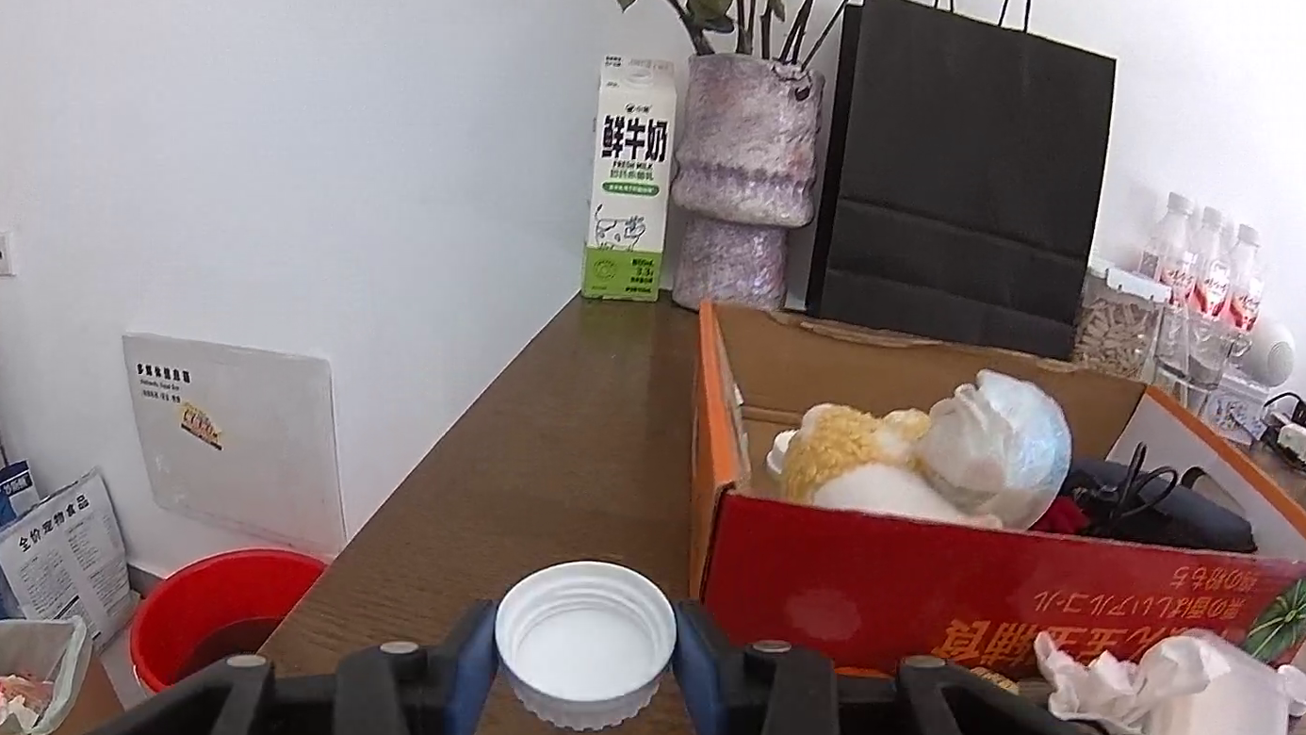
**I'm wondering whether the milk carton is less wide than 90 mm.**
yes

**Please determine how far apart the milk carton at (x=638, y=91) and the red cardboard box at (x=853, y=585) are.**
About 518 mm apart.

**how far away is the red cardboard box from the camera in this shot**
It's 207 mm away.

